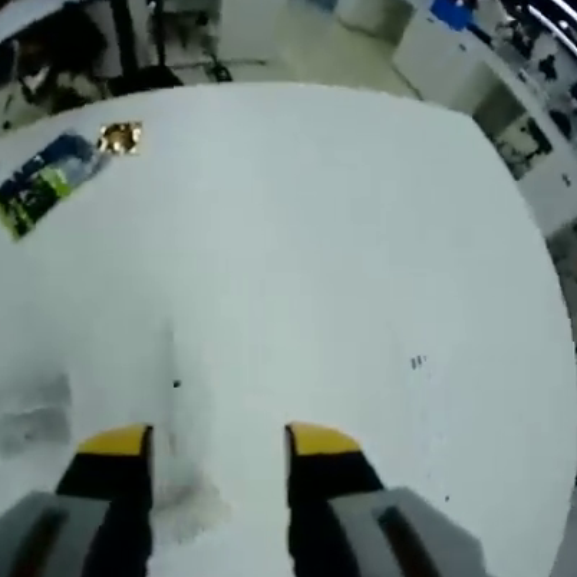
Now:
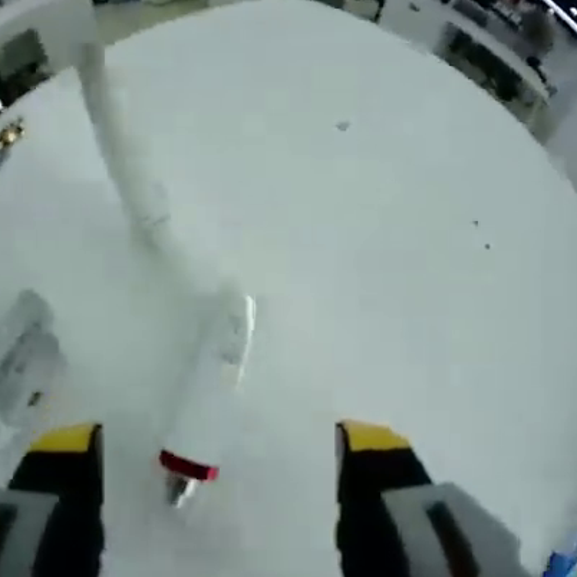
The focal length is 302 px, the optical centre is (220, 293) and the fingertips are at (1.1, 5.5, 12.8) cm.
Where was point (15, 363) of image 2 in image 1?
[23, 428]
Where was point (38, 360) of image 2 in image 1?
[43, 440]
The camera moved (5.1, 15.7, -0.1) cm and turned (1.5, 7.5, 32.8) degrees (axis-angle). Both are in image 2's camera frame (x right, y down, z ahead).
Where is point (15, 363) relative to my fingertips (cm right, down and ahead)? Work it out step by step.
Same point in image 1: (23, 428)
Lens distortion: too large to triangulate
Estimated depth ≈ 18.6 cm
Right of the camera ≈ -15.6 cm
Down from the camera ≈ 5.4 cm
Offset = (right, down, depth) - fingertips = (-15.6, 5.4, 18.6) - (1.1, 5.5, 12.8) = (-16.7, -0.1, 5.8) cm
Would closing now pinch that exact spot? no
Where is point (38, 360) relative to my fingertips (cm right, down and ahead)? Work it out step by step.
Same point in image 1: (43, 440)
Lens distortion: too large to triangulate
Estimated depth ≈ 18.7 cm
Right of the camera ≈ -13.3 cm
Down from the camera ≈ 4.9 cm
Offset = (right, down, depth) - fingertips = (-13.3, 4.9, 18.7) - (1.1, 5.5, 12.8) = (-14.4, -0.6, 5.9) cm
Would closing now pinch that exact spot? no
